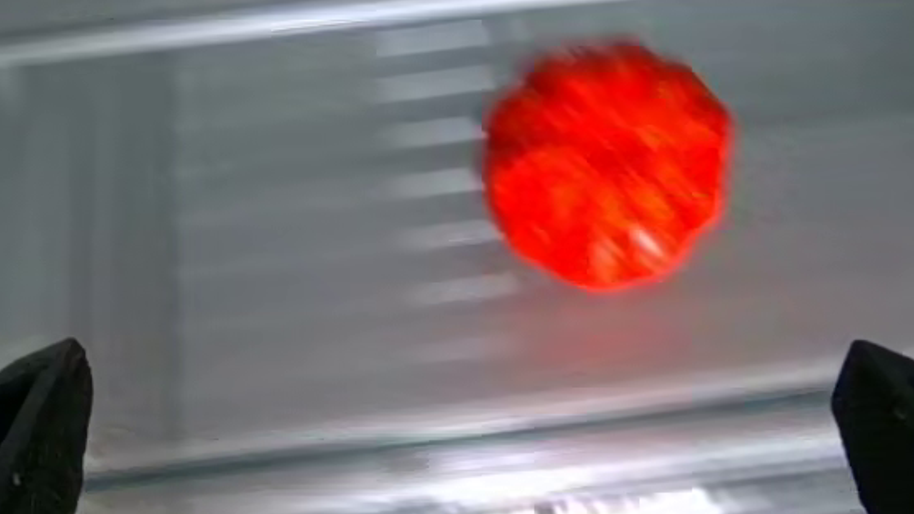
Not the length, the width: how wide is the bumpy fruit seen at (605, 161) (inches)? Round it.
3
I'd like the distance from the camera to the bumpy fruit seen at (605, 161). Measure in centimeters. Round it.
36
